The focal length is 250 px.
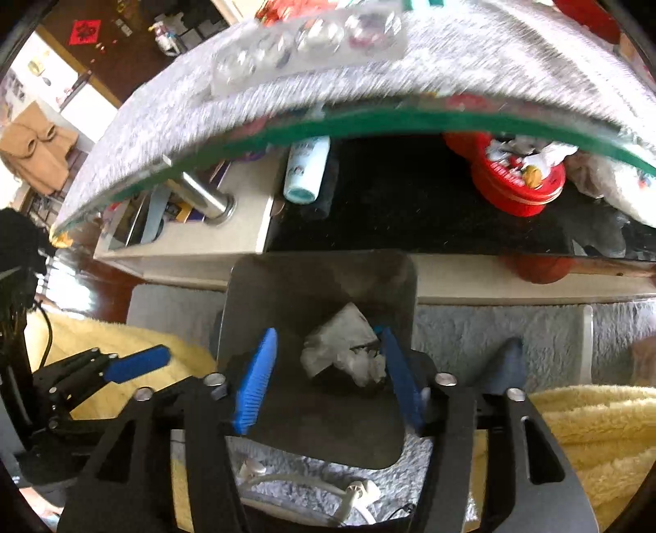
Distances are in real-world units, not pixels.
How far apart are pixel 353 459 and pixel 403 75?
10.03 inches

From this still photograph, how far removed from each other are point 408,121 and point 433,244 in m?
0.171

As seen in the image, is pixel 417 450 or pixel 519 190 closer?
pixel 519 190

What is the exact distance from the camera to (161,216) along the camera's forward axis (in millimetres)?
347

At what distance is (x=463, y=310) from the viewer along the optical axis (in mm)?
383

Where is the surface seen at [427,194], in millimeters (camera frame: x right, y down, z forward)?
(106, -80, 245)

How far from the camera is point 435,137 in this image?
10.40 inches

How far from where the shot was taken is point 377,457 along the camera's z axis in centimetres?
16.4

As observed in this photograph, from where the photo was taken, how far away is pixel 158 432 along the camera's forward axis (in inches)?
2.09

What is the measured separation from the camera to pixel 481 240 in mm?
214

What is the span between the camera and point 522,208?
190 mm

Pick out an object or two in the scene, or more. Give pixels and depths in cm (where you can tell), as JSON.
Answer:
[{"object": "wrapper", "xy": [345, 349], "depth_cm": 20.1}, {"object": "clear blister tray", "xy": [304, 45]}]

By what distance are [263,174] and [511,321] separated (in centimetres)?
46.1

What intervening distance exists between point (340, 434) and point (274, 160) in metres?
0.332

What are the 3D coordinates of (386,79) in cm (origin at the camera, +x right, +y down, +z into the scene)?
(2.3, -7.3, 7.4)

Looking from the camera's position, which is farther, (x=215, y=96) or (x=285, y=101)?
(x=215, y=96)

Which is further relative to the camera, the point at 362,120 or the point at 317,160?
the point at 317,160

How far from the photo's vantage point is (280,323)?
0.232 meters
